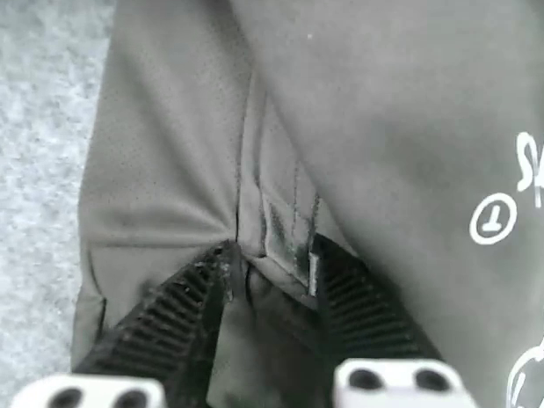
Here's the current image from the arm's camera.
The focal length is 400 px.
What's the camera's distance to the surface at x=151, y=329?
Maybe 9.2 cm.

depth of the surface at x=360, y=129
Roughly 10.7 cm.

I want to know how far the surface at x=13, y=19 is from the camera.
10.2 cm.

Could you work out the distance between the surface at x=362, y=31 and the surface at x=199, y=21?
Approximately 4.1 cm.

How far back from the lens is the surface at x=217, y=156?
11.5 cm or so.

Range to the surface at x=199, y=21?
Roughly 10.2 cm from the viewpoint.

